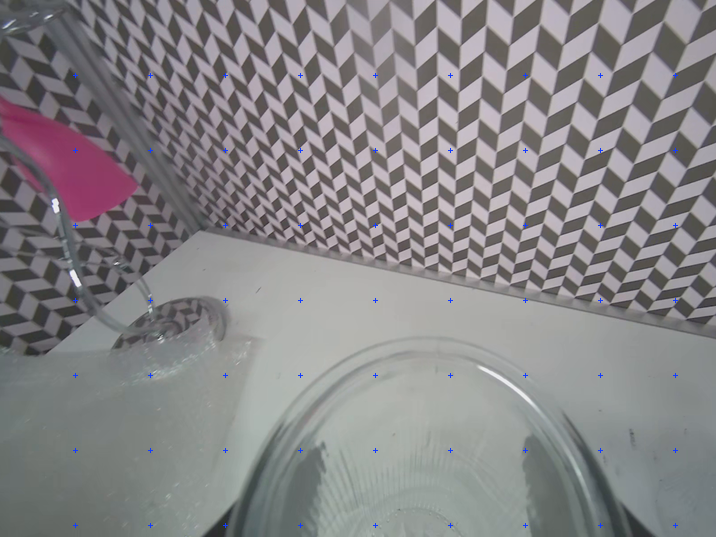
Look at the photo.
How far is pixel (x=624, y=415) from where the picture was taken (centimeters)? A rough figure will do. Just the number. 29
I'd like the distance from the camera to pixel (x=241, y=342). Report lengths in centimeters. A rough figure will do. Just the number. 46
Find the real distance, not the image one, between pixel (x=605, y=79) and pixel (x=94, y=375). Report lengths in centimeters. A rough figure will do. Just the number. 69
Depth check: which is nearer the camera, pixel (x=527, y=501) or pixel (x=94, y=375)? pixel (x=527, y=501)
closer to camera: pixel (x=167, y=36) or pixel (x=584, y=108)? pixel (x=584, y=108)
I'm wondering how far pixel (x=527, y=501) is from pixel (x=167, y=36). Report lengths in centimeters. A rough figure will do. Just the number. 58
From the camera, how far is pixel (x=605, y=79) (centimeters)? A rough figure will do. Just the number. 26
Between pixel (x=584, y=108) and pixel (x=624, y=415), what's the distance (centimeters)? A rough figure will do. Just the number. 31
